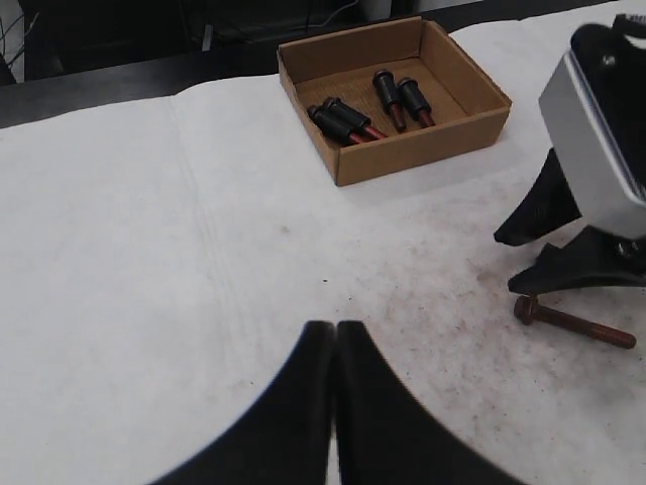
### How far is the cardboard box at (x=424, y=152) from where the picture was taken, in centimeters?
around 40.7 cm

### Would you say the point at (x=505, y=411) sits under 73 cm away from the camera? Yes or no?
yes

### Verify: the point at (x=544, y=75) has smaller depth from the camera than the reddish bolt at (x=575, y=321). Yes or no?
no

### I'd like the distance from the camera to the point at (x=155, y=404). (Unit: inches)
around 11.4 in

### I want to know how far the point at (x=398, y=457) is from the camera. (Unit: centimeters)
around 6.6 cm

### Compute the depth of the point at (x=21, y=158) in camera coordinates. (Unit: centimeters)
around 41.4 cm

